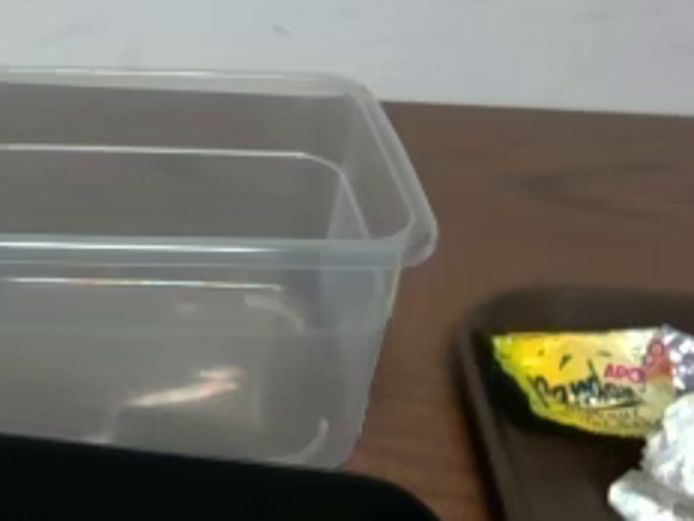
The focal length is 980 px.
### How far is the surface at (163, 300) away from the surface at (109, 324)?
1.9 cm

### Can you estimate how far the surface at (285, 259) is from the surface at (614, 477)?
15.0 cm

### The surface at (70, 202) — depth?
39.1 cm

